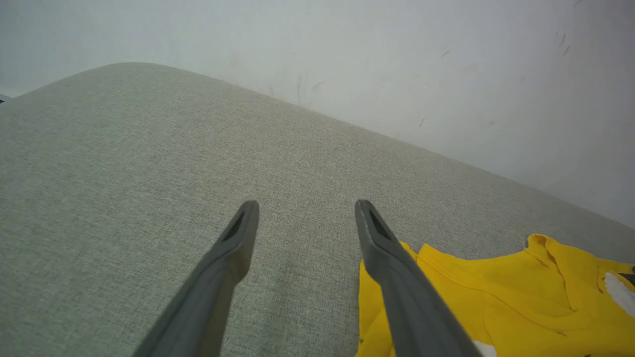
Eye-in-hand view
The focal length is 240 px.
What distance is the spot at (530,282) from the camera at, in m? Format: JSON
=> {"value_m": 0.205}
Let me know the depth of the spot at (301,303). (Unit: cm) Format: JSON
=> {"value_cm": 15.2}
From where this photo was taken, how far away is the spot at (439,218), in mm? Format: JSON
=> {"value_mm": 242}
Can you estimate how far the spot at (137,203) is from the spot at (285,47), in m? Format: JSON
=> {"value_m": 0.403}
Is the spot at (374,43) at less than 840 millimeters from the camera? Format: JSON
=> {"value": true}
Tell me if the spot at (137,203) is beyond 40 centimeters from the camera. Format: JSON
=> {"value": false}
